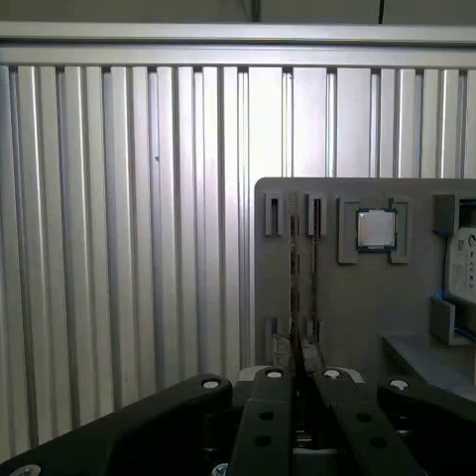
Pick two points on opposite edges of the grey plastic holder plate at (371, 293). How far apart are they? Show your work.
Actual size ≈ 18.3 cm
Opposite edges: (368, 178), (368, 380)
Apparent size = 380 − 178 = 202 px
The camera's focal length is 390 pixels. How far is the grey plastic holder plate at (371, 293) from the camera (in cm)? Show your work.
Depth = focal length × actual size ÷ apparent size = 390 × 18.3 ÷ 202 = 35.3 cm
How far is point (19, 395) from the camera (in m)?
0.358
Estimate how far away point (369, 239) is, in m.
0.337
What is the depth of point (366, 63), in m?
0.342
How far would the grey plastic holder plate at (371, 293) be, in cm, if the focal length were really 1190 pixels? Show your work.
Depth = focal length × actual size ÷ apparent size = 1190 × 18.3 ÷ 202 = 107.8 cm
